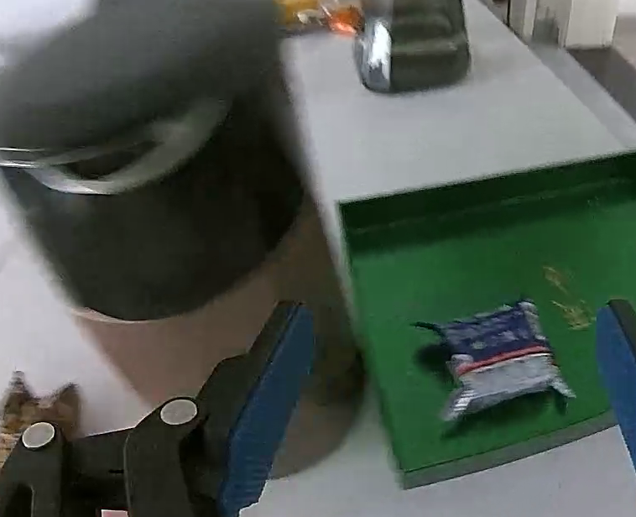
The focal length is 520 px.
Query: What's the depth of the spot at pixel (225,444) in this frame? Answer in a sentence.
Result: The depth of the spot at pixel (225,444) is 8.1 centimetres.
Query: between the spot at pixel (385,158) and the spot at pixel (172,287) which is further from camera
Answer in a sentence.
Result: From the camera's viewpoint, the farther of the spot at pixel (385,158) and the spot at pixel (172,287) is the spot at pixel (385,158).
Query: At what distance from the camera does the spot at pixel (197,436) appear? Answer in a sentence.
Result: In camera coordinates, the spot at pixel (197,436) has a depth of 8.2 centimetres.
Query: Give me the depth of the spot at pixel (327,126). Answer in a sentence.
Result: The spot at pixel (327,126) lies at roughly 52.8 centimetres from the camera.
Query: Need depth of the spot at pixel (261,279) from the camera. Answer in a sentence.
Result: Relative to the camera, the spot at pixel (261,279) sits at a depth of 19.4 centimetres.
